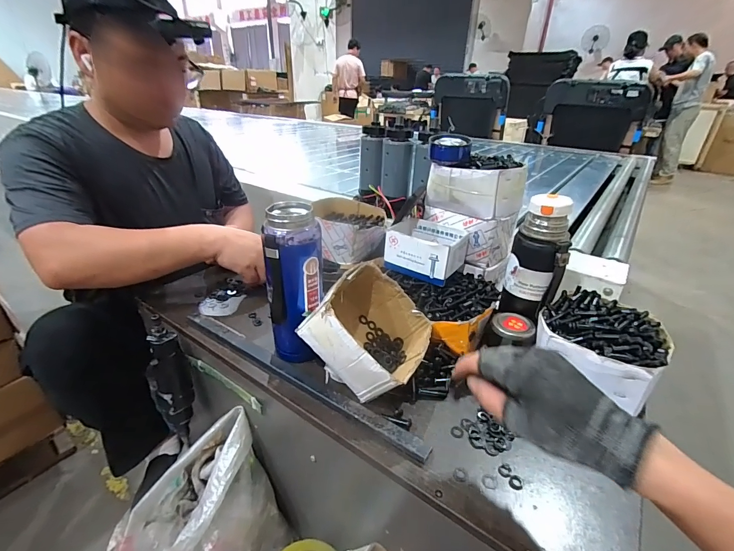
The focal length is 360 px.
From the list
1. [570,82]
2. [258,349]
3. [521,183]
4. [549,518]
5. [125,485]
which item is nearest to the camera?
[549,518]

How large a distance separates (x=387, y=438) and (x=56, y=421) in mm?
1067

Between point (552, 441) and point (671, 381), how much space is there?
1589mm

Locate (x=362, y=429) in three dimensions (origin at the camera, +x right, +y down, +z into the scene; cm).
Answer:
(-0.5, 18.5, 42.8)

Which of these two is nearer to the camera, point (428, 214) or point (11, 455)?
point (428, 214)

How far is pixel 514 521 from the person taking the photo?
0.35 m

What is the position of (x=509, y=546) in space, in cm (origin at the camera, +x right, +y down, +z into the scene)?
(13.0, 24.8, 32.5)

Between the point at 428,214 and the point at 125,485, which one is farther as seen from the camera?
the point at 125,485

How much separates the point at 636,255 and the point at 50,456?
9.880 ft

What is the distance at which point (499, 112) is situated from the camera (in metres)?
2.18

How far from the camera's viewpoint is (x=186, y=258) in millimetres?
631

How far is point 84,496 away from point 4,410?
0.31 metres

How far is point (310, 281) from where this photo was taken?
0.48 metres

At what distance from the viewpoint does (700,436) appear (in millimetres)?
1307

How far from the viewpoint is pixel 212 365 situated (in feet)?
1.92

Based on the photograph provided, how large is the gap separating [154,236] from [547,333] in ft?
2.08

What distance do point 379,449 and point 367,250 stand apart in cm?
37.3

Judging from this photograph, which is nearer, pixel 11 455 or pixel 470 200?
pixel 470 200

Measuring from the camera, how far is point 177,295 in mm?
696

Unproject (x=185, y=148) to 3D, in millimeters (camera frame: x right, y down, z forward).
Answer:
(-452, -316, 885)

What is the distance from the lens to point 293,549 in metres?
0.53

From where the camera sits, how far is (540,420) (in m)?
0.28

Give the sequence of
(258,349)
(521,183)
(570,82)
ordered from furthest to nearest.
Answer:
(570,82), (521,183), (258,349)
